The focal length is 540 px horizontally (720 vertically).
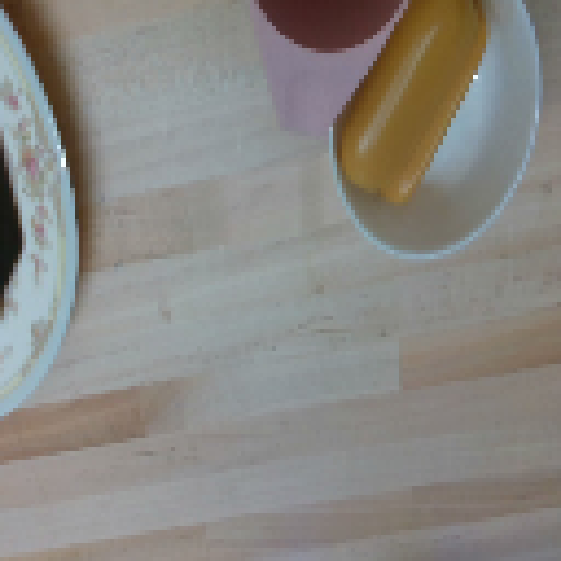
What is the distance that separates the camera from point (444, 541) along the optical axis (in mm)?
447

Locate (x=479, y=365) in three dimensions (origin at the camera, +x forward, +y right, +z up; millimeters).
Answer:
(394, 144, -47)

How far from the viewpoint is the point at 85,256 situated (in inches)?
14.73

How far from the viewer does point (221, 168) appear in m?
0.350

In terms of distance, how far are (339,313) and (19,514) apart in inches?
11.32

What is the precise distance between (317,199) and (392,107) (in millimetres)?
79

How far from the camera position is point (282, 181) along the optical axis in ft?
1.154

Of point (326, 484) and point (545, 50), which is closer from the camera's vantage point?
point (545, 50)

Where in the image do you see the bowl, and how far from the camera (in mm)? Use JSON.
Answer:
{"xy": [488, 164], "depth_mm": 315}

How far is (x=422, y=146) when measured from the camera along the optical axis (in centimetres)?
30.6

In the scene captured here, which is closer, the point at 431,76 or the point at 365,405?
the point at 431,76

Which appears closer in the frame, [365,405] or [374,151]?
[374,151]

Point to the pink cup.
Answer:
(326,54)

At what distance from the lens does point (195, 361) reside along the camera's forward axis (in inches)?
15.49

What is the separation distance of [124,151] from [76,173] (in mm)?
36

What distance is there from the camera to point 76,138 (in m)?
0.350

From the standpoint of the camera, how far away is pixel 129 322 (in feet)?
1.266

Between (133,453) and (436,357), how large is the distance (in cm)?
23.4

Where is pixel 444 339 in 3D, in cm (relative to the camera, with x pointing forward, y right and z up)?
(38.7, 11.6, -3.2)
